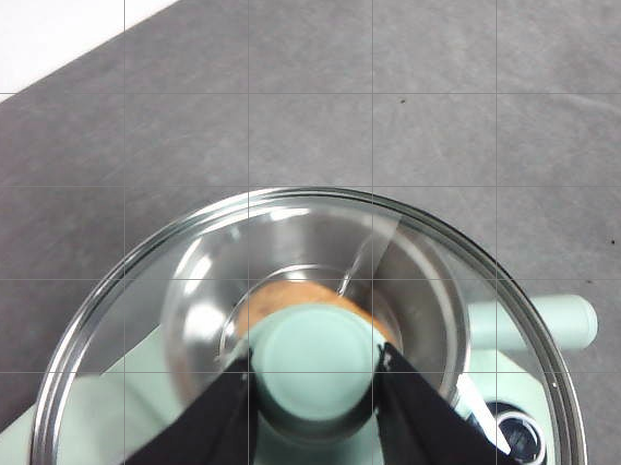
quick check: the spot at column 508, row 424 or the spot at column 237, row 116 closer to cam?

spot at column 508, row 424

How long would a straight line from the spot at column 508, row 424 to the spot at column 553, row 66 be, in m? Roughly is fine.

0.44

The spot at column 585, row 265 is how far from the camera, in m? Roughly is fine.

0.44

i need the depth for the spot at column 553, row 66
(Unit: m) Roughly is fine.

0.57

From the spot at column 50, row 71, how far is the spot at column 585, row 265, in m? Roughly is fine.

0.55

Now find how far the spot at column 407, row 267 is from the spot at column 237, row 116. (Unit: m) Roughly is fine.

0.36

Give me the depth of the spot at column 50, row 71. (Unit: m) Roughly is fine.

0.52

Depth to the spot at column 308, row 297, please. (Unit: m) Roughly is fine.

0.19

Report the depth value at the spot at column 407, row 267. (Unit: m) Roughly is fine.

0.18

